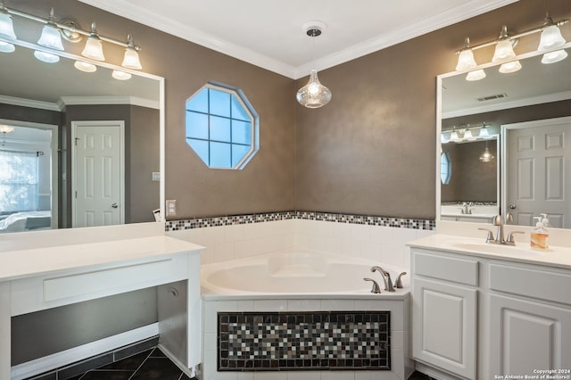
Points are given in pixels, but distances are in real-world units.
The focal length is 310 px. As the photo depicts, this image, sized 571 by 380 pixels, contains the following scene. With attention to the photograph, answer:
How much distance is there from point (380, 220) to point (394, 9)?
1.68m

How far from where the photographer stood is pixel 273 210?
3229 mm

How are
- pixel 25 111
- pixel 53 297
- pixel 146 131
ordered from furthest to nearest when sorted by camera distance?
pixel 146 131 → pixel 25 111 → pixel 53 297

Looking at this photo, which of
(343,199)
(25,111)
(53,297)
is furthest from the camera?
(343,199)

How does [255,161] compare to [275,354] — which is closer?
[275,354]

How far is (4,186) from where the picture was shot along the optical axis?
5.79 feet

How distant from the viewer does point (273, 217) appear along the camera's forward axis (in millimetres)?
3213

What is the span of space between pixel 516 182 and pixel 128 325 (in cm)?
294

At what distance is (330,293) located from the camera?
1.94 m

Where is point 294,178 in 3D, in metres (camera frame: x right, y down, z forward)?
(0.11, -0.13, 3.46)

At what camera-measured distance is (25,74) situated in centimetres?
186

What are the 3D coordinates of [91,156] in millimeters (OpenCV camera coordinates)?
(-1301, -224, 2051)

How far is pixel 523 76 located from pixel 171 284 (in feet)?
9.20

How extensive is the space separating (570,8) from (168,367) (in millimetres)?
3473

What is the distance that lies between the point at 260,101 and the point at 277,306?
203 centimetres

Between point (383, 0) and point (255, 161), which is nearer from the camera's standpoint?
point (383, 0)

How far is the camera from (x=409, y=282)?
7.09ft

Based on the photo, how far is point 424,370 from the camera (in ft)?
6.66

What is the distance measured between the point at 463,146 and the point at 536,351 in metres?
1.37

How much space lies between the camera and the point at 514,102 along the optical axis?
6.89ft

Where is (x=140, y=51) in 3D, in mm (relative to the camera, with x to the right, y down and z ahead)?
(-1084, -1037, 2287)

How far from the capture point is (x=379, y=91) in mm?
2752
